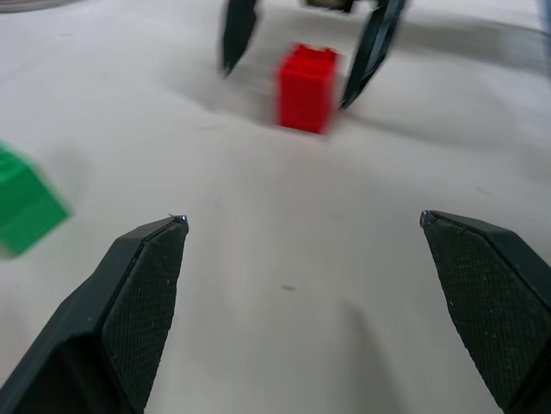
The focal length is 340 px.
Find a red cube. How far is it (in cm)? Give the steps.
Location: (306, 71)
Edges: (302, 129), (308, 47)
Span in pixels = √((308 − 302)² + (129 − 47)²) = 82 px
Actual span ≈ 4.9 cm
Distance = focal length × actual span / span in pixels = 340 × 4.9 / 82 = 20.3 cm
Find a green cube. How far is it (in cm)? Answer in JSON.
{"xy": [31, 211], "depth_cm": 15.8}
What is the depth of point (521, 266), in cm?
6.5
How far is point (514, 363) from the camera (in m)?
0.063
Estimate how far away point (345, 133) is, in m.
0.215
